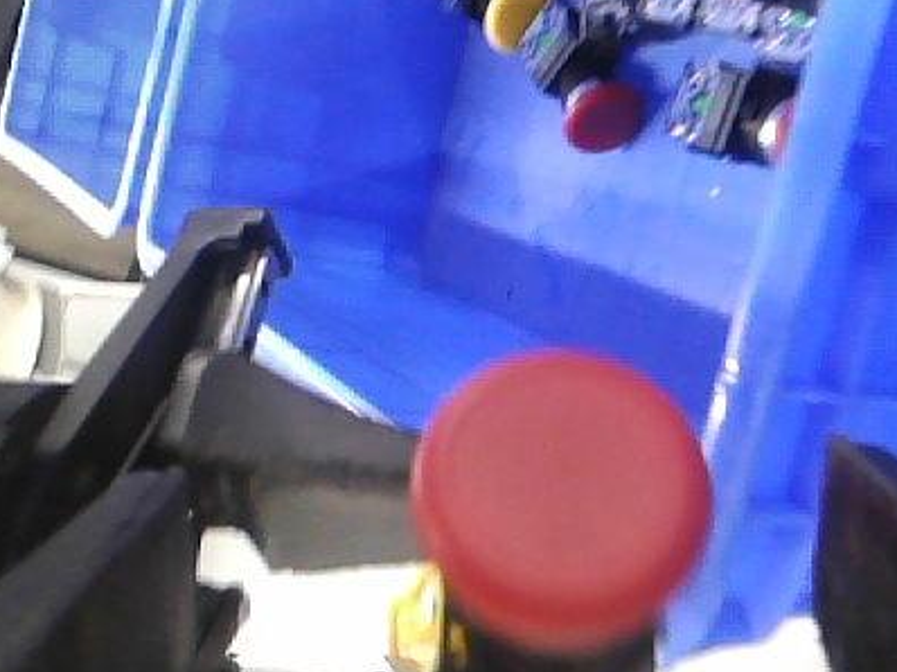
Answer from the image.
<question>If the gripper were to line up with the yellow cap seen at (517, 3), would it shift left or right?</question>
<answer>right</answer>
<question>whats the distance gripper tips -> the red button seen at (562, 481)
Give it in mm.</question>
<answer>19 mm</answer>
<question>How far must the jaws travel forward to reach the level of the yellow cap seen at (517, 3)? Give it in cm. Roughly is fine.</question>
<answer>43 cm</answer>
